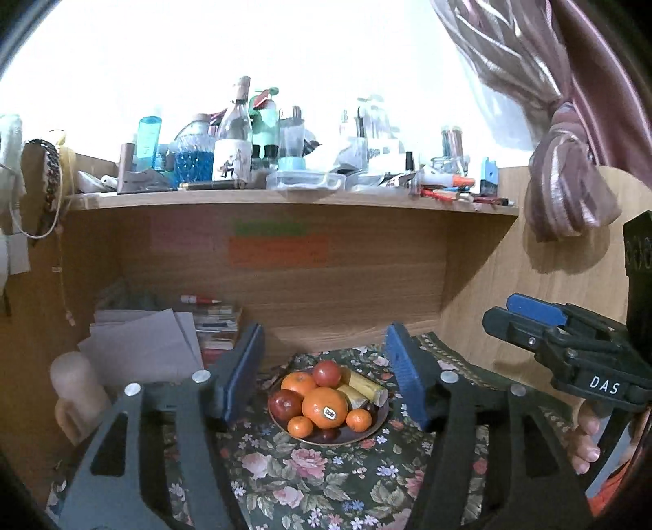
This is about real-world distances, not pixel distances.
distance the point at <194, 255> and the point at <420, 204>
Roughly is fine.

0.42 m

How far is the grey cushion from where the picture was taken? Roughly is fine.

no grey cushion visible

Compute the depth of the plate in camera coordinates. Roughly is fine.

0.31 m

